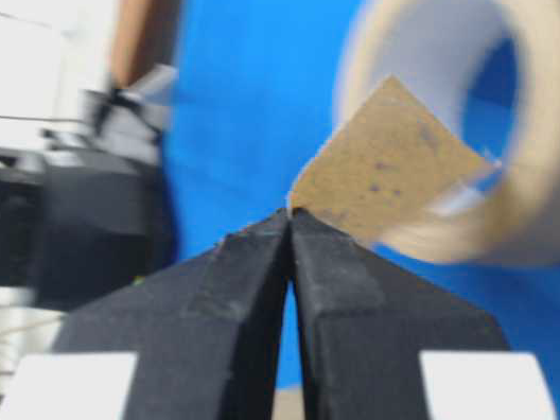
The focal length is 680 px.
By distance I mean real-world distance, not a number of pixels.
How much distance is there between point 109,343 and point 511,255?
0.531ft

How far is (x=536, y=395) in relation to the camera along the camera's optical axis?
65 mm

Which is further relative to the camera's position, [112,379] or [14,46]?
[14,46]

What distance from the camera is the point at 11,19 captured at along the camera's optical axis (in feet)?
10.93

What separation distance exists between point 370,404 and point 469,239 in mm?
144

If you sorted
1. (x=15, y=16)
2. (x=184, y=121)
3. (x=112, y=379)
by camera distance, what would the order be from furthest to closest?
(x=15, y=16) > (x=184, y=121) > (x=112, y=379)

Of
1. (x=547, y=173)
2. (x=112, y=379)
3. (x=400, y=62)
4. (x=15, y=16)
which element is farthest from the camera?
(x=15, y=16)

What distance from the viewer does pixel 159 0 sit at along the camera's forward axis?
0.53 meters

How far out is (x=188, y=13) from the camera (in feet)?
1.57

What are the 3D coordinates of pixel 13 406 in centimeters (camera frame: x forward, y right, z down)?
(6.3, -2.5, 1.8)

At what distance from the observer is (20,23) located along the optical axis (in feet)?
11.01

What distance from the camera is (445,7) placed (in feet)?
0.77

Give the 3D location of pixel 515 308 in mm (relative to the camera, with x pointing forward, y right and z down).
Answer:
(245, 86, 36)

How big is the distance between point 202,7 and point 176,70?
0.05 metres

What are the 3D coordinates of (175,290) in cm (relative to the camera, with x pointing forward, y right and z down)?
(8.6, -1.3, 1.0)

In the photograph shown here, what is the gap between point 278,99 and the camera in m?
0.39

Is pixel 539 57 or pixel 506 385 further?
pixel 539 57

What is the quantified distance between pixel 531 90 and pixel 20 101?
353.9cm

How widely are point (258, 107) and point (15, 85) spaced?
330.1cm

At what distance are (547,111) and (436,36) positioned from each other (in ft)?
0.27

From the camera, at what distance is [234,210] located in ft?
1.40

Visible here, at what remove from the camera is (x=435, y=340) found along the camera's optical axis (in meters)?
0.07

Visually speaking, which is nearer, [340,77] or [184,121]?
[340,77]
